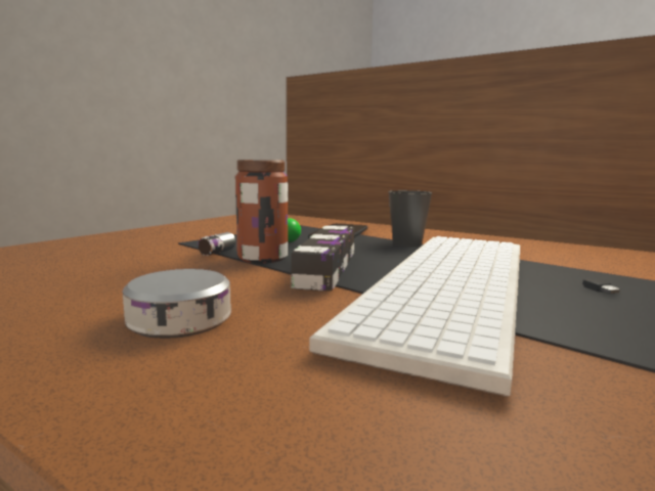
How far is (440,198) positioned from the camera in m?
0.984

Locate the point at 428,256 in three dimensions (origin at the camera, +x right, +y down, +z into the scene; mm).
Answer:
(127, 14, 532)

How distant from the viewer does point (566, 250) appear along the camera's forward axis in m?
0.680

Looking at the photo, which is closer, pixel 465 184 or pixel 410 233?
pixel 410 233

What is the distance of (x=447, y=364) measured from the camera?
258 mm

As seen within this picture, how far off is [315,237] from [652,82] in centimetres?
68.9

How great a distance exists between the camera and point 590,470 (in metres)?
0.193

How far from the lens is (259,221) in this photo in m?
0.534

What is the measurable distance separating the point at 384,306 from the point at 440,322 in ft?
0.166

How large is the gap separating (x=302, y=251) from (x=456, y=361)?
223 millimetres

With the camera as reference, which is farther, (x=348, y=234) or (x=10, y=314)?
(x=348, y=234)

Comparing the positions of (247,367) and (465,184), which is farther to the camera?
(465,184)

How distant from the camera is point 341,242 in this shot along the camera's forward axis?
1.614ft

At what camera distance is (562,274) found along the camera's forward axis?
519 mm

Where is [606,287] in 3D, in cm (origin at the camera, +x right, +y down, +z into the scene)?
(29.2, 4.4, 44.3)

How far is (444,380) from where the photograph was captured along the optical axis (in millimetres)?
259

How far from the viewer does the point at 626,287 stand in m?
0.467

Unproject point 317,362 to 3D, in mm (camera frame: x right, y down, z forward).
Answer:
(-7, 81, 291)

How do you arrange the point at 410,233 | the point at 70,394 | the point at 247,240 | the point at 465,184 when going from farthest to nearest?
the point at 465,184
the point at 410,233
the point at 247,240
the point at 70,394

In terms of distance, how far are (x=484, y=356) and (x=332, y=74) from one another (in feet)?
3.190

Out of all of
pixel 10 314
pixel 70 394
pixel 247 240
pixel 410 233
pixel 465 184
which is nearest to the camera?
pixel 70 394

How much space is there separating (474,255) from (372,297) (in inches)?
9.11

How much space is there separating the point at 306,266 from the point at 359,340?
0.534 feet
